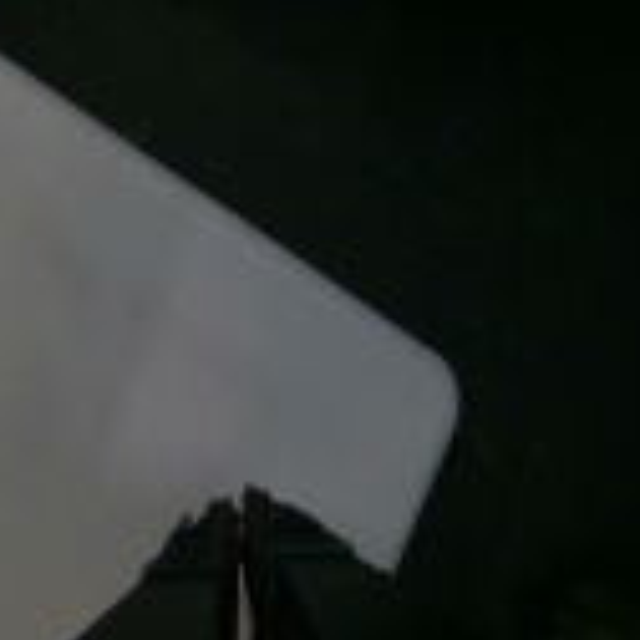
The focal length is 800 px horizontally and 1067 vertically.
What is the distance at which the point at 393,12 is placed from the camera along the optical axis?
17.3cm

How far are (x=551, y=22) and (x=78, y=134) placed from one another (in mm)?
97

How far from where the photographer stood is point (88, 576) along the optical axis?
158mm

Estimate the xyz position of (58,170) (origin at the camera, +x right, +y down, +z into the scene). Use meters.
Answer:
(-0.053, -0.023, 0.160)

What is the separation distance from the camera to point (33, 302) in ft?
0.52

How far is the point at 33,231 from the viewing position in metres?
0.16

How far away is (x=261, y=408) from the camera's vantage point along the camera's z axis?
0.16 m

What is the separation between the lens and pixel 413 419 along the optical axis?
0.16 meters

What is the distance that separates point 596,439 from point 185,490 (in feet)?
0.28

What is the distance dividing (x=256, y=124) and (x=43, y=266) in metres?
0.05

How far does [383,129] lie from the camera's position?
0.17 meters

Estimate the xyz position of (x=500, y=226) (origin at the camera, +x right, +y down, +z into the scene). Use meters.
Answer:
(0.036, -0.014, 0.172)

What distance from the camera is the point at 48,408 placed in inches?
6.23

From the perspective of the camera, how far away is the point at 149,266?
16.1 cm

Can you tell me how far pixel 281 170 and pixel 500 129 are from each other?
0.04m

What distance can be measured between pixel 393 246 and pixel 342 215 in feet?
0.04

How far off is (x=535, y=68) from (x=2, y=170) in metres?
0.11

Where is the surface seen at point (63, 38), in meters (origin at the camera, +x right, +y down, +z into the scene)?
(-0.054, -0.045, 0.168)
